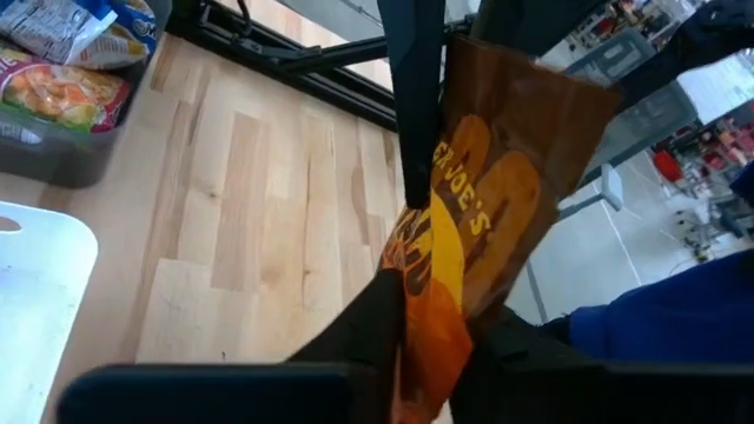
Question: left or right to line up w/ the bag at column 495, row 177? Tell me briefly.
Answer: Looks like right.

